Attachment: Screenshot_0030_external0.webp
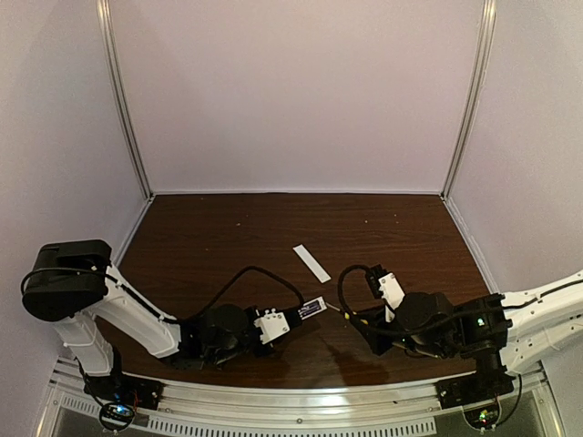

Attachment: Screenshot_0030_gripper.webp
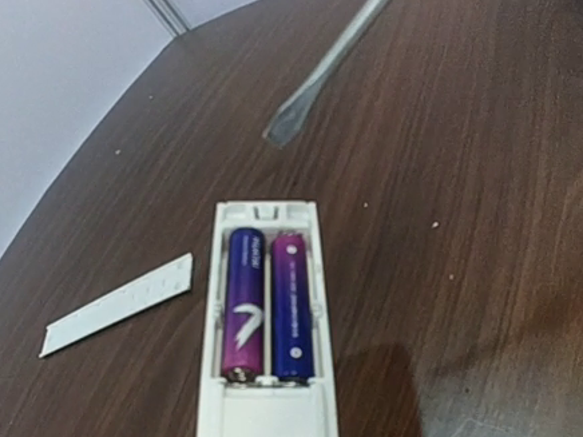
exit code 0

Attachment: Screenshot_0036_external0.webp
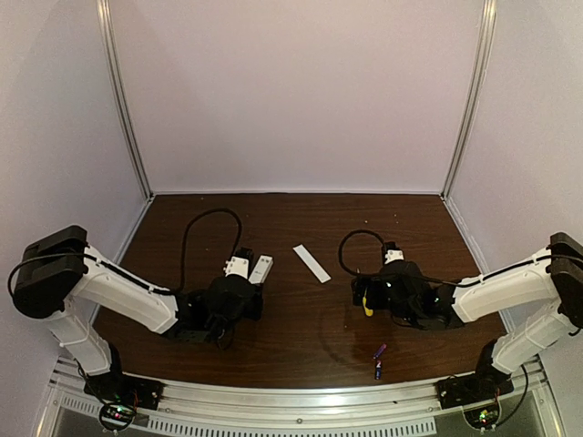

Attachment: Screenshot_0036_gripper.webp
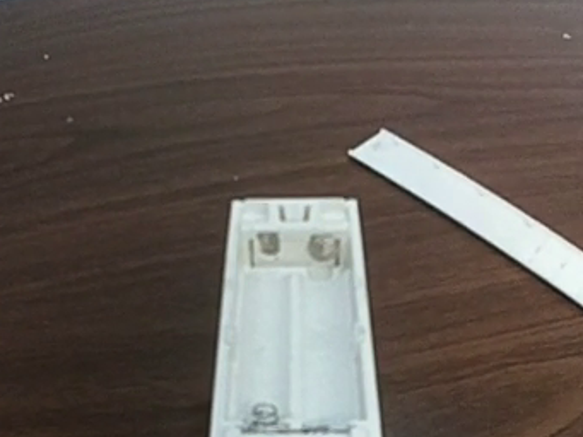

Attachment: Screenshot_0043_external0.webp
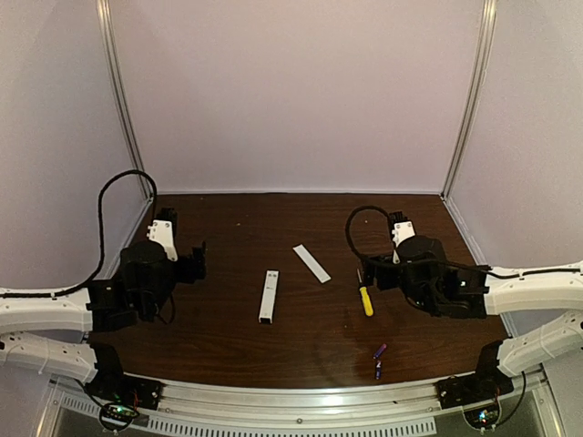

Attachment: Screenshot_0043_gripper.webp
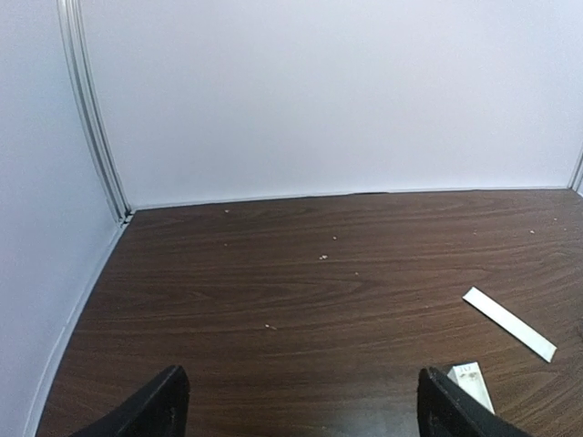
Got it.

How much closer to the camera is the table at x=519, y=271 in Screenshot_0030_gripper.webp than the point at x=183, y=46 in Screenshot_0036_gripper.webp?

19.4 centimeters

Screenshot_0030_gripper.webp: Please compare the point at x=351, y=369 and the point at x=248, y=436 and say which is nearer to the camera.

the point at x=248, y=436

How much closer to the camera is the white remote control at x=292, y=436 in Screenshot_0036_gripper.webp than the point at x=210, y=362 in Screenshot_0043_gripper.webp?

21.8 centimeters

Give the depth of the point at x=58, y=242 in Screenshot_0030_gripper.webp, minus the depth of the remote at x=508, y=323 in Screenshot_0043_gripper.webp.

9.8 centimeters

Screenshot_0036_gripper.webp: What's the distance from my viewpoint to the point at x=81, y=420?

approximately 17.8 centimeters

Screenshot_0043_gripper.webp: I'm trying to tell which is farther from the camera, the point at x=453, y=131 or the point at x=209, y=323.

the point at x=453, y=131

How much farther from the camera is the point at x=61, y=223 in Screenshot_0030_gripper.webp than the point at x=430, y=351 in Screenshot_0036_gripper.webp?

24.2 centimeters

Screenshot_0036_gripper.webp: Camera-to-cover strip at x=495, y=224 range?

approximately 25.2 centimeters

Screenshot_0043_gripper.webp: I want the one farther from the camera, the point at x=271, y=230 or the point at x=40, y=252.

the point at x=271, y=230

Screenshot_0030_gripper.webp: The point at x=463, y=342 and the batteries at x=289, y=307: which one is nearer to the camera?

the batteries at x=289, y=307

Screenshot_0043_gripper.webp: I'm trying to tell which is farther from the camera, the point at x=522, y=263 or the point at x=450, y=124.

the point at x=450, y=124

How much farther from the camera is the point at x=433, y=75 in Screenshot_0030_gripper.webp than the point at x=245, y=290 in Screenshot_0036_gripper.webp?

15.9 centimeters

